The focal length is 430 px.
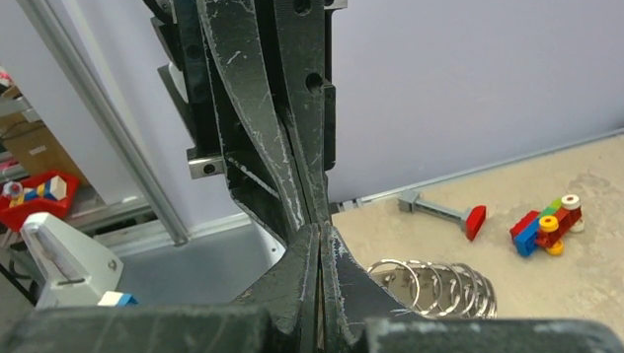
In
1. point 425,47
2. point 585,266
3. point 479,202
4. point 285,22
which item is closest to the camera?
point 285,22

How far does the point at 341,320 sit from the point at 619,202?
33.87 inches

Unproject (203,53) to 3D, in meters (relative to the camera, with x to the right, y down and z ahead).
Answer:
(-0.047, -0.054, 0.190)

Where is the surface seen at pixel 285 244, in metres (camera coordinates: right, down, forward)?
(-0.011, 0.029, 0.184)

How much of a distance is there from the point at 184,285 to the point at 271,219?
683 mm

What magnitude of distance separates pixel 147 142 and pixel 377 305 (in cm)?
81.7

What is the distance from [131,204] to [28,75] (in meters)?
0.368

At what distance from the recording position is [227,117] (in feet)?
0.663

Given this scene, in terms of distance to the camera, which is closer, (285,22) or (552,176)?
(285,22)

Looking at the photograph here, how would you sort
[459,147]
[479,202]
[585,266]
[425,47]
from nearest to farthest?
[585,266]
[425,47]
[479,202]
[459,147]

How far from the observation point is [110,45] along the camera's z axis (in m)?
0.710

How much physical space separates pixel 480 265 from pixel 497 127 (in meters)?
0.321

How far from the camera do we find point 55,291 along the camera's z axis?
797 mm

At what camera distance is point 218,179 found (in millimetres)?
879

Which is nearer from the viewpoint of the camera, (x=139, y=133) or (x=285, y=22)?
(x=285, y=22)

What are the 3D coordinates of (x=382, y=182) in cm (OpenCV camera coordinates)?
(15.5, 1.4, 93.7)

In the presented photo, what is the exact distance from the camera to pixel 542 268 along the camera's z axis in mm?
680

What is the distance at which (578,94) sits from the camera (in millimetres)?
854

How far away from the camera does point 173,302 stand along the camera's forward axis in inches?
31.16

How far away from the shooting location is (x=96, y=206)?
111.9 centimetres

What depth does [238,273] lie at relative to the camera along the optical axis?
31.79 inches

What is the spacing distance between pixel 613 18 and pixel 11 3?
3.531 feet

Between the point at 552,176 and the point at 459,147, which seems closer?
the point at 552,176
